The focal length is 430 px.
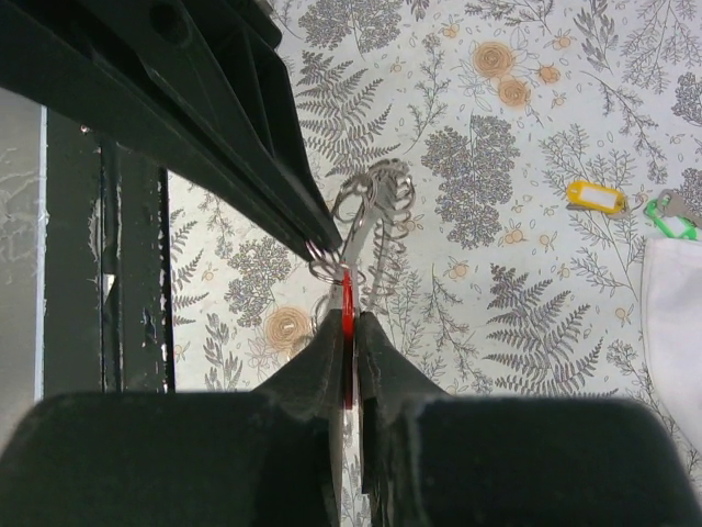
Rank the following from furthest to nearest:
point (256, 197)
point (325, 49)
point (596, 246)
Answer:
point (325, 49)
point (596, 246)
point (256, 197)

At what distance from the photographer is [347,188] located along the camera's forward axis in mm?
406

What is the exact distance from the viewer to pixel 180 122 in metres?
0.118

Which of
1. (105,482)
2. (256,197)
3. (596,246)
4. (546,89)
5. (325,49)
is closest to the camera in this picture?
(105,482)

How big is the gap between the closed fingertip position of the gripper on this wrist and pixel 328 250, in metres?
0.026

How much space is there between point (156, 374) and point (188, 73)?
1.135 ft

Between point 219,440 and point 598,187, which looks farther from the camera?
point 598,187

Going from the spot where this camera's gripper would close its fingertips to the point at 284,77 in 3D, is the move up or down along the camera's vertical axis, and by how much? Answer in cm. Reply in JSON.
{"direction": "up", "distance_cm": 9.1}

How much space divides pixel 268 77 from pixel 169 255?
0.296m

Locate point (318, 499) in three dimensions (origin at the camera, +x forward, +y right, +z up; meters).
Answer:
(0.061, -0.005, -0.033)

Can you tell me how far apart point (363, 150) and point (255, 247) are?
0.139 m

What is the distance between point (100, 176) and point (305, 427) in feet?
1.554

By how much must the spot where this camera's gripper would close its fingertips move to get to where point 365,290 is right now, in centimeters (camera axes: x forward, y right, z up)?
(23.7, 1.0, -0.1)

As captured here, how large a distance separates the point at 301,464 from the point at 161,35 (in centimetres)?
10.5

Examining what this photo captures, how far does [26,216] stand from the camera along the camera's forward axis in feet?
1.412

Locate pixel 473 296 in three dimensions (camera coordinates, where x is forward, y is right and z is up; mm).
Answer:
(379, 104, -25)

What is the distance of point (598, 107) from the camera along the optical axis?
400mm

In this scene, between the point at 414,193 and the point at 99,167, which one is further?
the point at 99,167

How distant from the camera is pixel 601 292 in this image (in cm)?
36.9

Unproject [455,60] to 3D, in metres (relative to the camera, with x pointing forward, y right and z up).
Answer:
(0.422, 0.100, 0.205)

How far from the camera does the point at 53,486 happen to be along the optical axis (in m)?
0.030

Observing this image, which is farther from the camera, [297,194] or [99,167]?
[99,167]

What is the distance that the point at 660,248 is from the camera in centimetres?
35.8

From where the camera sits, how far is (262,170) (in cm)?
12.8

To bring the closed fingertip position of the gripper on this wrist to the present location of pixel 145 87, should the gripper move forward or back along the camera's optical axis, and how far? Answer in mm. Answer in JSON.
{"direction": "back", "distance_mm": 37}

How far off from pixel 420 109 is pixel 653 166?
21.8 centimetres

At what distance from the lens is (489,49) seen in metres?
0.420
